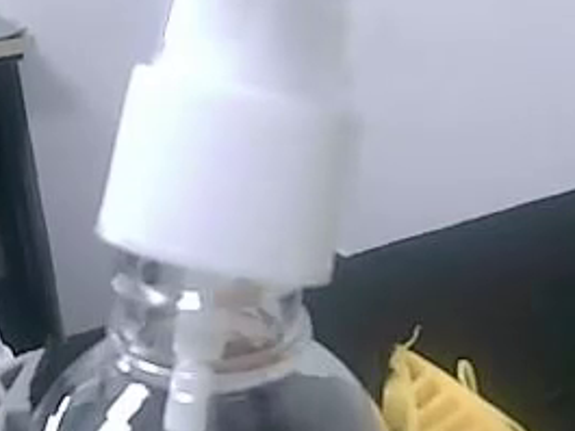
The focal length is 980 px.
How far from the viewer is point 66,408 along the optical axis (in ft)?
0.359

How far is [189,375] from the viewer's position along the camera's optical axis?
10.4 cm

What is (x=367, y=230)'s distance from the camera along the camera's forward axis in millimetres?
1207

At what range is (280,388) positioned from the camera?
0.350 ft

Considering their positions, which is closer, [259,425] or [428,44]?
[259,425]

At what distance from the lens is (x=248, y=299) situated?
0.340ft

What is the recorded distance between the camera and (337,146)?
10.0 cm

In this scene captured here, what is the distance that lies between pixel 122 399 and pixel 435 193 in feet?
3.304

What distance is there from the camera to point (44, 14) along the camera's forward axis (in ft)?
5.117

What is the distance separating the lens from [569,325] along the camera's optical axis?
523mm

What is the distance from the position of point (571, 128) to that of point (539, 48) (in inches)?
3.12

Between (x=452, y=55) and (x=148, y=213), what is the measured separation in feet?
3.096

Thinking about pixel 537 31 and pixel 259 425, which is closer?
pixel 259 425

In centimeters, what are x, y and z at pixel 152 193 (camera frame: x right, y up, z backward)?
(-1.3, 0.2, -9.8)

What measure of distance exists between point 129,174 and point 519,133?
3.003 ft

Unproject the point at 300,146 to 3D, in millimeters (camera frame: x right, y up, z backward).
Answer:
(1, 7, -97)

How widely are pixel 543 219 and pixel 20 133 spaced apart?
106.1 centimetres

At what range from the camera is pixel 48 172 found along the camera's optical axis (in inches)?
63.92

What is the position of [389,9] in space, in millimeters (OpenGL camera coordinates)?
(107, 218, -1055)
